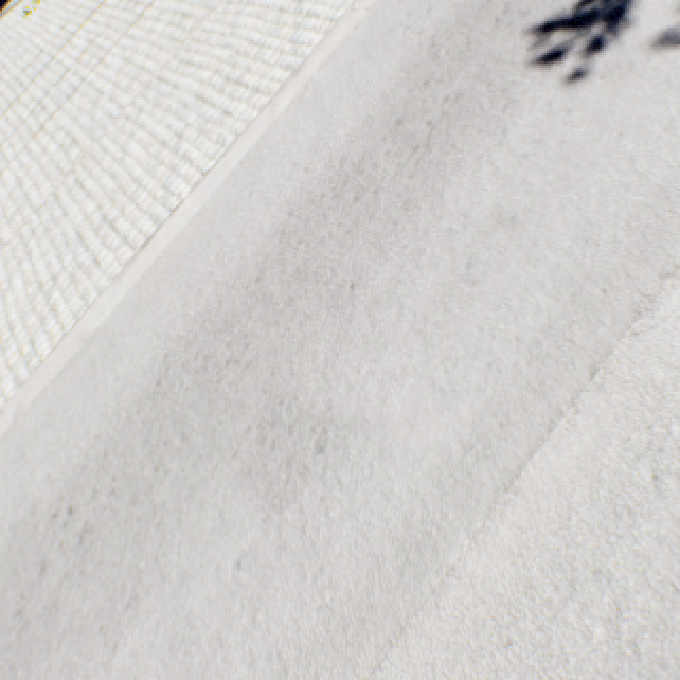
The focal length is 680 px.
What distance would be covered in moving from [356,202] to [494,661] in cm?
324

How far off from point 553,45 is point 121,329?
4468 mm

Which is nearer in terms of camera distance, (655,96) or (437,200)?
(655,96)

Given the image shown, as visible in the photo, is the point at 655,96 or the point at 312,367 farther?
the point at 312,367

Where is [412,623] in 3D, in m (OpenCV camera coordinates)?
(0.36, 1.33, 3.49)

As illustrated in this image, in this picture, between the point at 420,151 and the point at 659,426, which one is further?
the point at 420,151

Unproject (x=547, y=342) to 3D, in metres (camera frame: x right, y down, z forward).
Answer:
(1.13, -0.01, 3.68)

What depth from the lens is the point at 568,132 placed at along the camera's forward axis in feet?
13.8

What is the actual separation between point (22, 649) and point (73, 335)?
2818mm

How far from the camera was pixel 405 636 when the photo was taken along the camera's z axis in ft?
11.4

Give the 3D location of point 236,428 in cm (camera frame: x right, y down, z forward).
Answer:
(-71, 58, 486)

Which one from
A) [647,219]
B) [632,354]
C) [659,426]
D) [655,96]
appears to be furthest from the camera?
[655,96]

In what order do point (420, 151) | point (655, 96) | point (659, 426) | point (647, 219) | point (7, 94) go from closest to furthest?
1. point (659, 426)
2. point (647, 219)
3. point (655, 96)
4. point (420, 151)
5. point (7, 94)

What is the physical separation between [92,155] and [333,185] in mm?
5072

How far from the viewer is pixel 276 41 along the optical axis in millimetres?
7368

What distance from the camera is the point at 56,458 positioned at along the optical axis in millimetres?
6024

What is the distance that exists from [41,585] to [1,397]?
8.24ft

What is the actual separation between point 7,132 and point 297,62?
7877 mm

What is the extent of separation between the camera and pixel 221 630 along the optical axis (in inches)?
164

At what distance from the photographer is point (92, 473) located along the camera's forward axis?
221 inches

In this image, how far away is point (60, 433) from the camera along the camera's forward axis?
20.3 ft

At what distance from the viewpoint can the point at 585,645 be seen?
2989mm

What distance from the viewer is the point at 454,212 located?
14.8 feet
